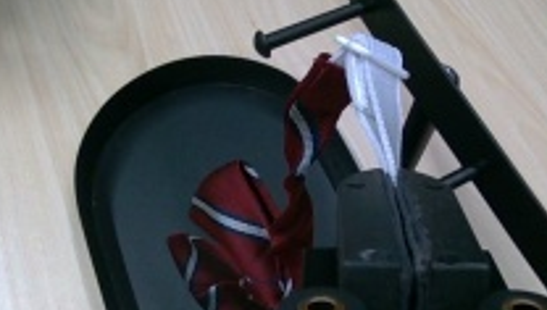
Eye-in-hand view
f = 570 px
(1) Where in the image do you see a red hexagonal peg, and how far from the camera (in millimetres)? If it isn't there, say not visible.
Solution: not visible
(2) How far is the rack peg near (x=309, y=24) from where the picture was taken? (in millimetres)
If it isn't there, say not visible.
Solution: ~183 mm
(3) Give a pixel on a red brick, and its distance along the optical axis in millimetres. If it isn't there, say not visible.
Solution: not visible
